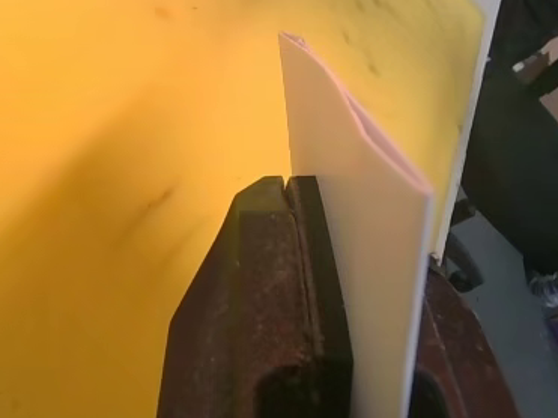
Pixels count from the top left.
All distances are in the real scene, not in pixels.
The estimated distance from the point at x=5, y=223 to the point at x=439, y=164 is twenty centimetres.
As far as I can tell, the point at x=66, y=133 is fourteen centimetres from the camera.
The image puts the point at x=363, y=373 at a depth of six centimetres.
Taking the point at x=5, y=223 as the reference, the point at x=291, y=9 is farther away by twelve centimetres.
